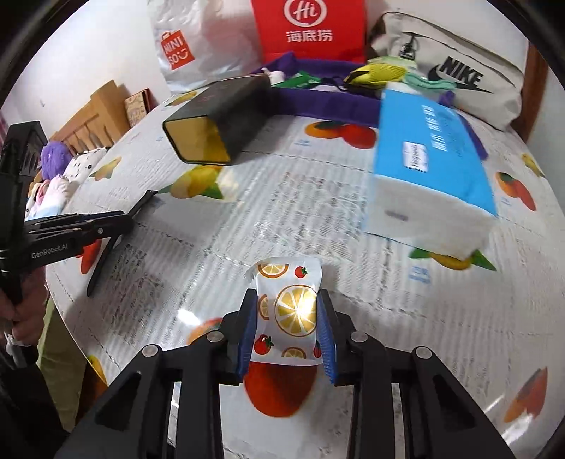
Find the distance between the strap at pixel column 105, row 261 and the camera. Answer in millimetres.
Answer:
163
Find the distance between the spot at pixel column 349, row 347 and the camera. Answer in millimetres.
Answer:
72
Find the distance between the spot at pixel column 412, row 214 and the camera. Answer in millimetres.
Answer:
115
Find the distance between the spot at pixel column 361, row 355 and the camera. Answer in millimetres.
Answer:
67
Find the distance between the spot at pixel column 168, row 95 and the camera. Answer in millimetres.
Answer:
599
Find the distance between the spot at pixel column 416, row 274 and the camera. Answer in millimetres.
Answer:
127
